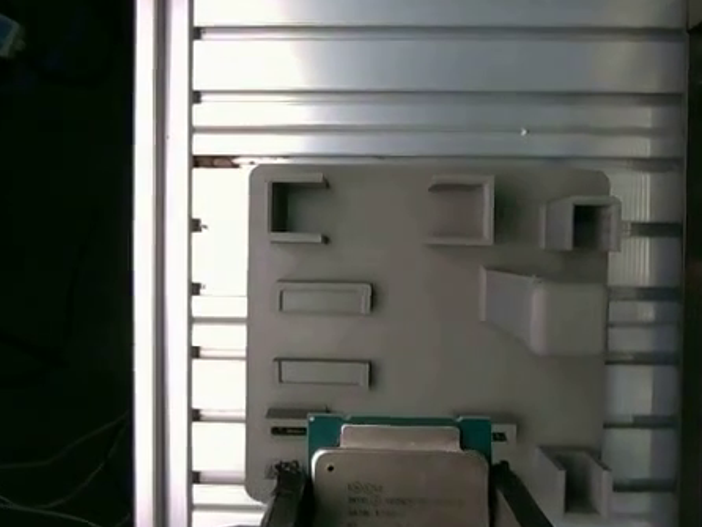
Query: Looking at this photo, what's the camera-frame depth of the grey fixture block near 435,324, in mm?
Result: It's roughly 378mm from the lens.
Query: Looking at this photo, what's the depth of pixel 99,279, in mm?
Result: It's roughly 1209mm from the lens.
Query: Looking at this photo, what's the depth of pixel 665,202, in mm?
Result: It's roughly 379mm from the lens.
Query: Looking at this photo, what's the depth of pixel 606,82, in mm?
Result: It's roughly 377mm from the lens.
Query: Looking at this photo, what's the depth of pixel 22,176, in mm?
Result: It's roughly 1200mm from the lens.
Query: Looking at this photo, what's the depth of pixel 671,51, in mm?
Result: It's roughly 376mm from the lens.
